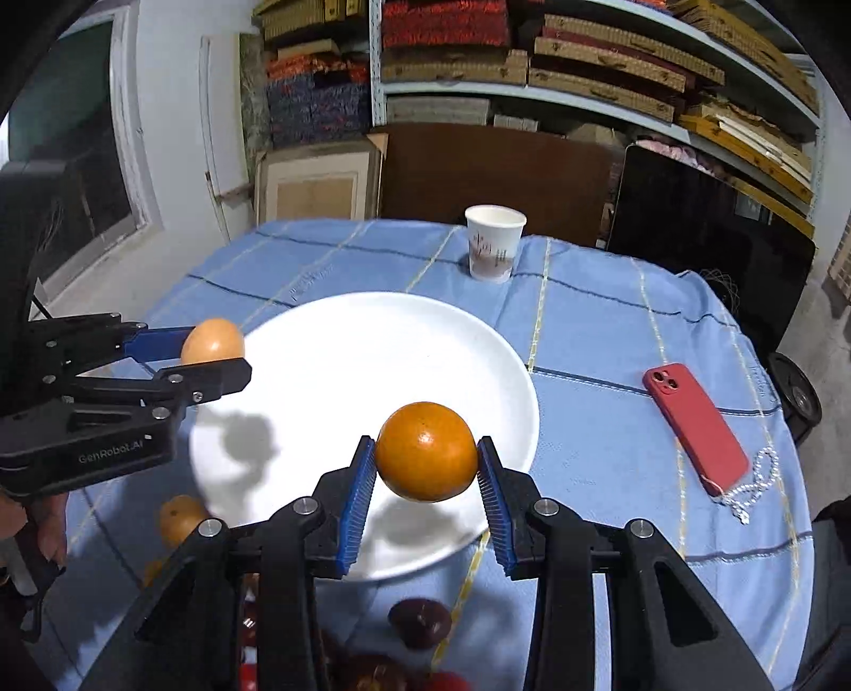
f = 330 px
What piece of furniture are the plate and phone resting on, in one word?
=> Table
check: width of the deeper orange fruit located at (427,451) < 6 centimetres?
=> Yes.
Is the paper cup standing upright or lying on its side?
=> Standing upright
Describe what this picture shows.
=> Two grippers each hold a round orange-coloured item near a large white plate on a table with a blue cloth, with a paper cup, a red phone and more fruit around it and loaded shelves behind.
